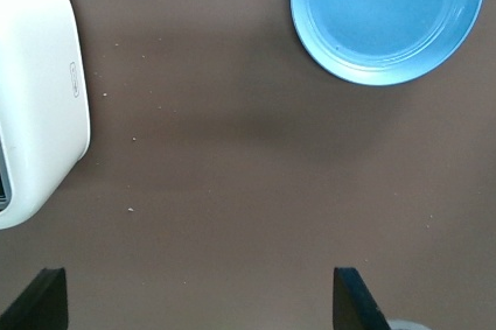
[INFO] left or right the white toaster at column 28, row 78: left
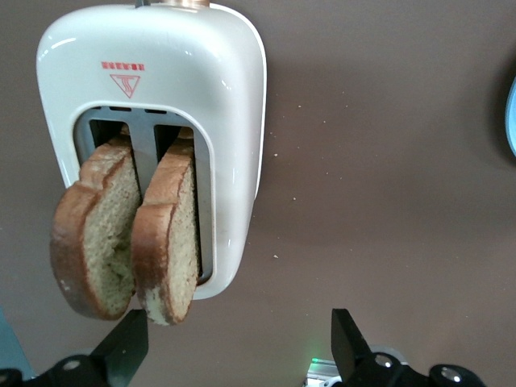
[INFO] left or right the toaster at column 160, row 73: left
